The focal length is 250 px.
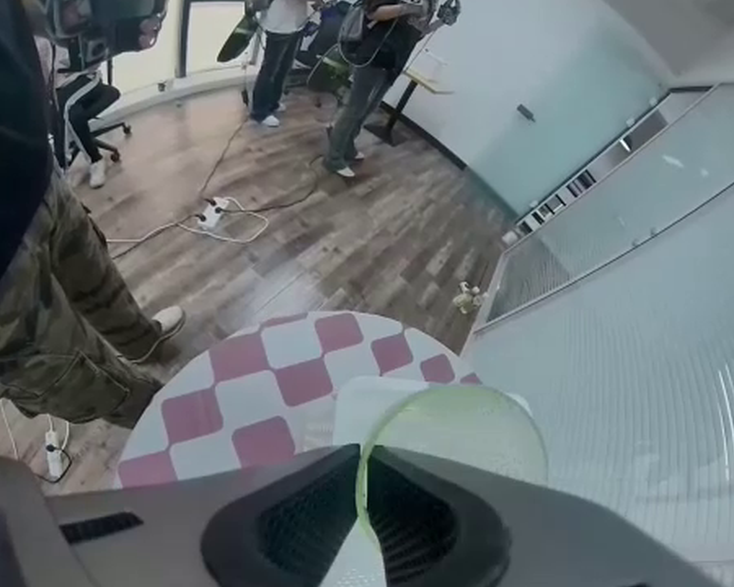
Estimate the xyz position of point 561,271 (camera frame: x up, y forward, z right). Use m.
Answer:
(0.157, 1.215, 1.113)

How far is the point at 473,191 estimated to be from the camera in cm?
289.5

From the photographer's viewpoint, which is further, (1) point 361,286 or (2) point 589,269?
(1) point 361,286

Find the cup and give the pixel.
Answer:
[460, 426]

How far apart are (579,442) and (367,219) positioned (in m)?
1.730

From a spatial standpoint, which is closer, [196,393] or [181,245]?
[196,393]

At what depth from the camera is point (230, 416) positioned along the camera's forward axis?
312 mm

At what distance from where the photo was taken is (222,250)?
123.9cm

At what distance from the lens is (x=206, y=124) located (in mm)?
1714

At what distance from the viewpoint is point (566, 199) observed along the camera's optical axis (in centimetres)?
245.2

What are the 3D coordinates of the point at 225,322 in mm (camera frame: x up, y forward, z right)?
(-122, 1071, -667)

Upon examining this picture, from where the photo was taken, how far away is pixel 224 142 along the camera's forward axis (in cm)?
167.0

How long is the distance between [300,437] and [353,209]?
1.684 m

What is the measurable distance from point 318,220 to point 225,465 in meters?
1.522

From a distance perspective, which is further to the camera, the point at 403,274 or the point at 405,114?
the point at 405,114

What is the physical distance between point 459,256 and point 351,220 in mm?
966

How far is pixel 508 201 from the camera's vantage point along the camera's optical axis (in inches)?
115.11

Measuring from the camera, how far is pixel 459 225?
2310mm
